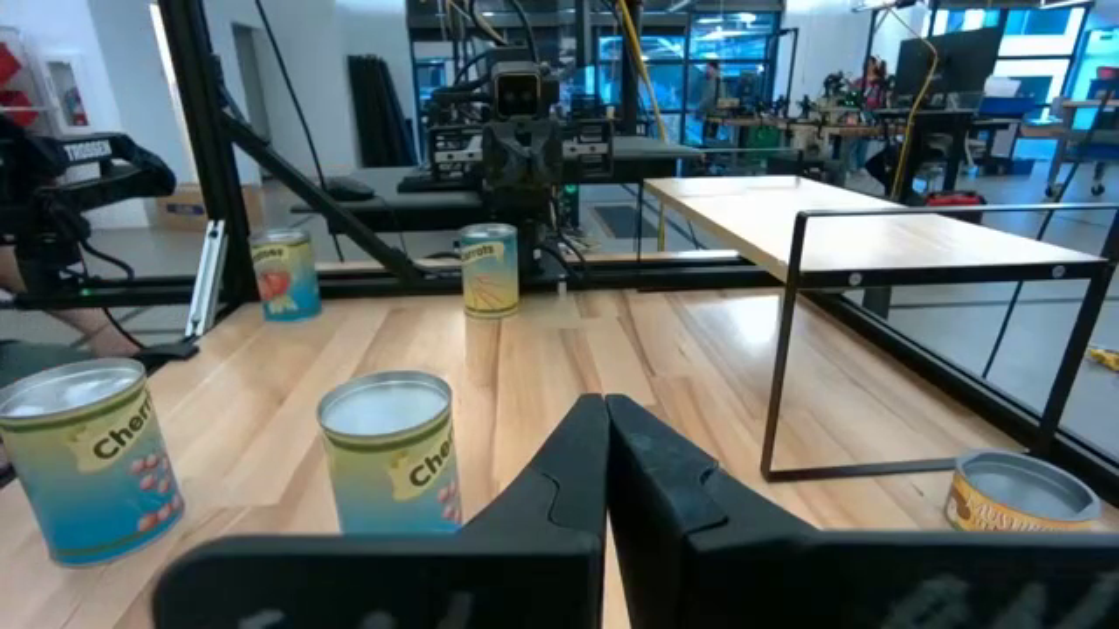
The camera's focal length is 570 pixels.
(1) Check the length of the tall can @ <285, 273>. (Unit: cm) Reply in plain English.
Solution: Measured along its longest side, the tall can @ <285, 273> is about 10.7 cm.
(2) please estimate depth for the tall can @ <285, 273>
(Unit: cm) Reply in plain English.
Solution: In camera coordinates, the tall can @ <285, 273> has a depth of 64.4 cm.
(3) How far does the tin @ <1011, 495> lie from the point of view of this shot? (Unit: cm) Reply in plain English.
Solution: The scene depth at the tin @ <1011, 495> is 32.3 cm.
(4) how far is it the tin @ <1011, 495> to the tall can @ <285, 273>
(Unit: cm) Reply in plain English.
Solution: The direct distance between the tin @ <1011, 495> and the tall can @ <285, 273> works out to 67.4 cm.
